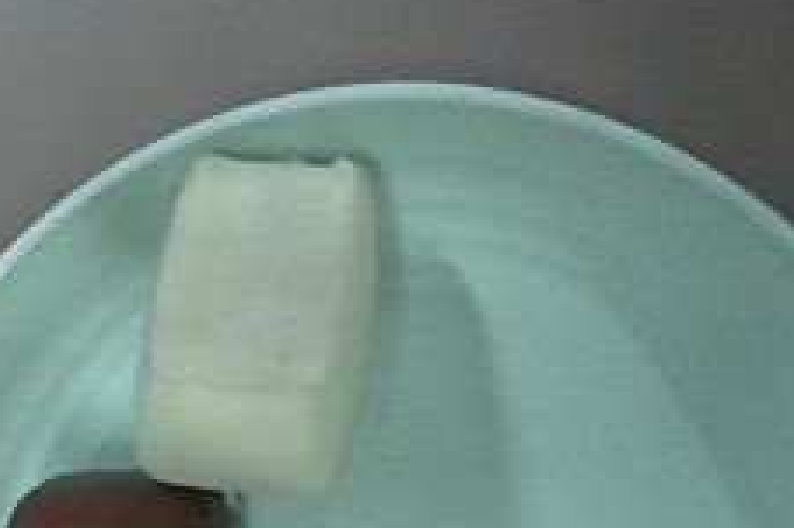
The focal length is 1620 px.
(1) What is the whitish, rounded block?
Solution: Soft-looking food, possibly a bun
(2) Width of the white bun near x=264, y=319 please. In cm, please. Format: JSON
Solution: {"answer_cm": 3.8}
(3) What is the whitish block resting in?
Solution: Dish
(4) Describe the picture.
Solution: A pale, rounded block sits in a light green dish on a grey surface, with a dark brownish object at the lower left edge.
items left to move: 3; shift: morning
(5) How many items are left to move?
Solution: There are 3 items left to move.
